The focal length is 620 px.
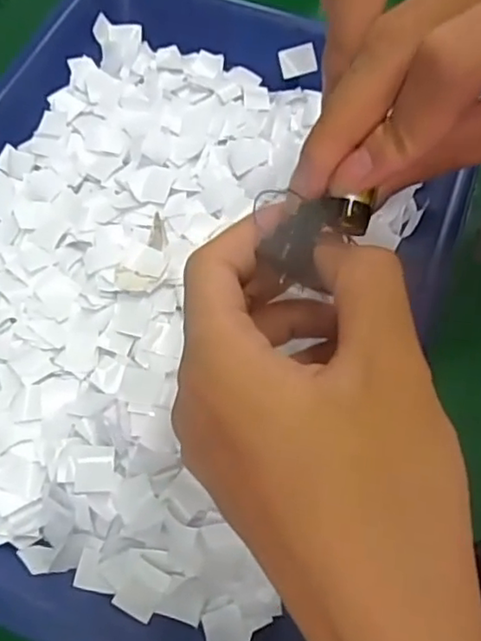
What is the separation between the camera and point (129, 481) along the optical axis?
0.245 metres

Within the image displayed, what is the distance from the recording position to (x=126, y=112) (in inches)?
13.54

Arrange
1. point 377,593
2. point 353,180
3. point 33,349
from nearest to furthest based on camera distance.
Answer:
point 377,593 < point 353,180 < point 33,349

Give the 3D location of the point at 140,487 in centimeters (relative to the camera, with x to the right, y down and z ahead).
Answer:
(-4.0, 6.7, 24.4)

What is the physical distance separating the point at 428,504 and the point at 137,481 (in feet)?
0.413

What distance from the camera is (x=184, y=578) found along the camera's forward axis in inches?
9.36

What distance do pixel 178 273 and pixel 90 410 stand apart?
3.12 inches

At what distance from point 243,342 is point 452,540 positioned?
0.232ft

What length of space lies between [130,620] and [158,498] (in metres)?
0.044

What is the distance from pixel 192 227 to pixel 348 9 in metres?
0.151

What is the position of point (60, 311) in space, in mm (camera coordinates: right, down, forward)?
(-85, -4, 287)

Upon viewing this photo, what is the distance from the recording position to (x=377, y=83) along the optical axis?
0.562ft

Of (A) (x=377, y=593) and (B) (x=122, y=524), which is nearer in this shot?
(A) (x=377, y=593)

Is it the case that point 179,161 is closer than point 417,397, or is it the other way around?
point 417,397

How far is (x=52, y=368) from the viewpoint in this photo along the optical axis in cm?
27.0

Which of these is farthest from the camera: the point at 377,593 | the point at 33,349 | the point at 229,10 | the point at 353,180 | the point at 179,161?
the point at 229,10

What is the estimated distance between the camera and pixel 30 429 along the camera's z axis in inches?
10.12

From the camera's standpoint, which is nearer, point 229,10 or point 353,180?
point 353,180

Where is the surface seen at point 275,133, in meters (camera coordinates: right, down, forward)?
(0.019, -0.104, 0.344)

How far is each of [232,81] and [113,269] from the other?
0.485 ft

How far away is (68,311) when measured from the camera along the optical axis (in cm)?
28.7

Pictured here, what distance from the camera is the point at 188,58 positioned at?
376 mm

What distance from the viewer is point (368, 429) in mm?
162
